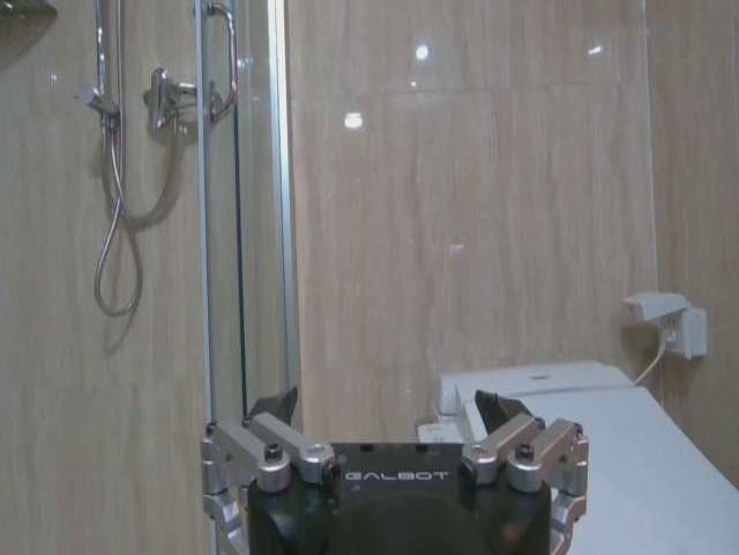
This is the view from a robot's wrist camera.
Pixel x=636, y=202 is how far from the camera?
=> approx. 111 centimeters
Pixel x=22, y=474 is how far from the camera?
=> approx. 96 centimeters
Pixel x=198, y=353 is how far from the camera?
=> approx. 100 centimeters
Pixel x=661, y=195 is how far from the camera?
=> approx. 111 centimeters
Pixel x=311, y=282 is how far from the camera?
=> approx. 105 centimeters
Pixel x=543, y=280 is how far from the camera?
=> approx. 108 centimeters
